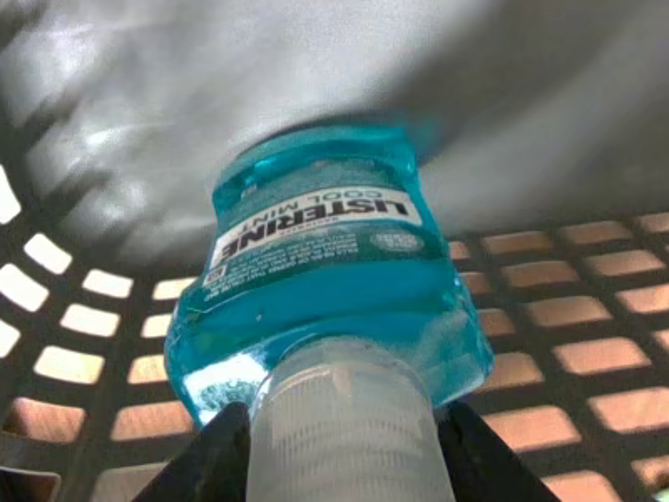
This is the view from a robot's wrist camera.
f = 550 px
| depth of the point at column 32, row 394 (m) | 0.168 |
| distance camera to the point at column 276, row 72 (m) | 0.212 |
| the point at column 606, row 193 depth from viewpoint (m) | 0.245 |
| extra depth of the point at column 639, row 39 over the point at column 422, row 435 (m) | 0.138 |
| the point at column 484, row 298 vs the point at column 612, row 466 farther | point at column 484, row 298 |
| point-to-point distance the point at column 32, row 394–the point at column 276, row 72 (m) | 0.141 |
